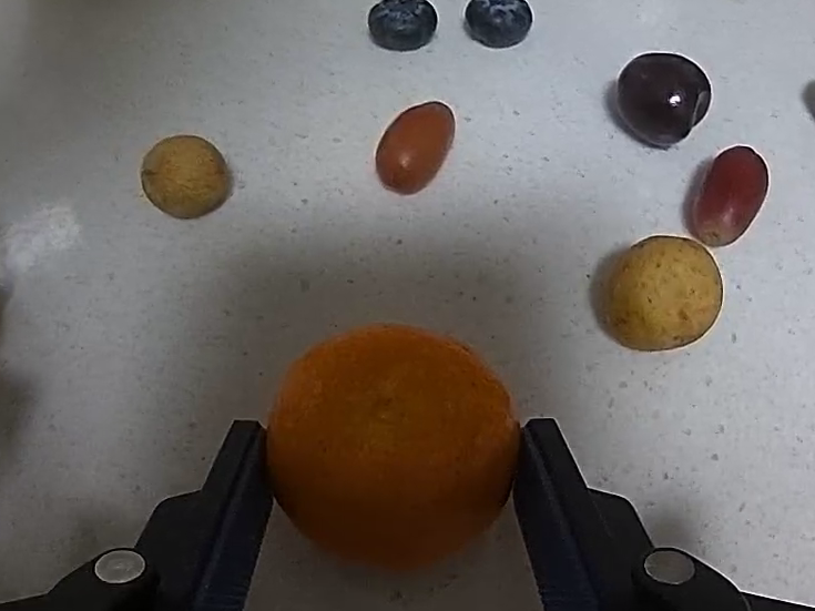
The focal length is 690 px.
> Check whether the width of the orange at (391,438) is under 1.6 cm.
no
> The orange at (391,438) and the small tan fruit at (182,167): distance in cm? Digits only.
10
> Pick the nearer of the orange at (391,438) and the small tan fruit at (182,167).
orange
